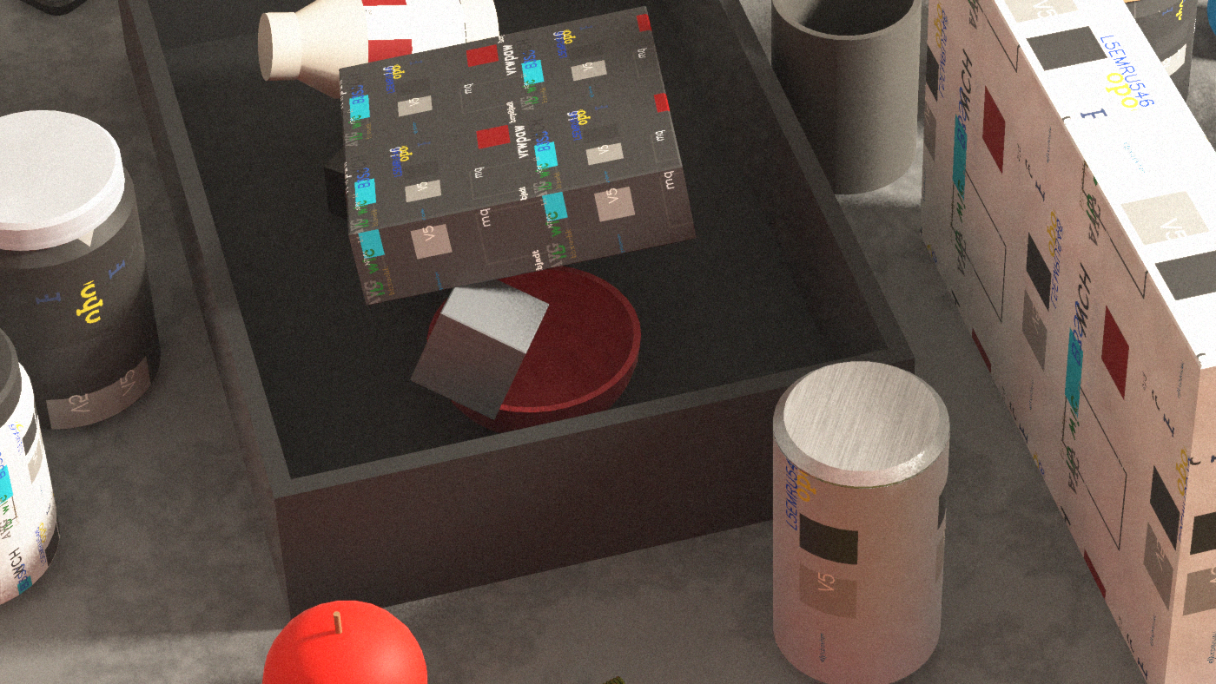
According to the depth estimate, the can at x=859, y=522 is one hundred thirty-four centimetres from the camera.
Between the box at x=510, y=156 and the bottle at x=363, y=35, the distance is fifteen centimetres.
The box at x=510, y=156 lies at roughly one hundred forty-seven centimetres from the camera.
